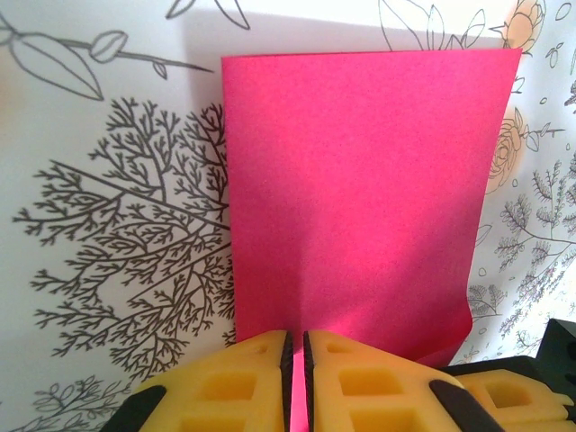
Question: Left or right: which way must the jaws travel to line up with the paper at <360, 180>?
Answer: Right

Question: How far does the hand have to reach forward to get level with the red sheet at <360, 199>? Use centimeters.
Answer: 1.4 cm

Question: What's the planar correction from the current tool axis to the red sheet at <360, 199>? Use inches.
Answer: Right 0.6 in, up 1.4 in

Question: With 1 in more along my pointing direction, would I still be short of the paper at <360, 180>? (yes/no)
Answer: No

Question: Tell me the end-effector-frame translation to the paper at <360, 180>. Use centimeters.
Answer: Right 1.6 cm, up 4.1 cm, forward 1.4 cm

